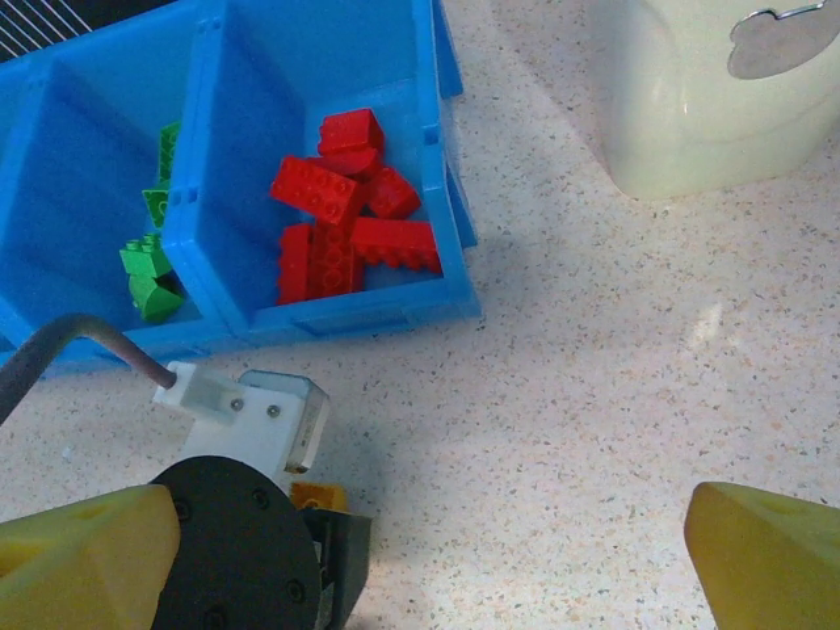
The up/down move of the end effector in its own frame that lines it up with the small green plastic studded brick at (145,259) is 54 mm down.
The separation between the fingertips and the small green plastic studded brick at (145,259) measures 360 mm.
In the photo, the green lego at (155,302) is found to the left of the gripper.
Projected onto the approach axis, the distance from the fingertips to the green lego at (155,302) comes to 287 mm.
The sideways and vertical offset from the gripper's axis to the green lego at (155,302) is 207 mm left and 89 mm down.
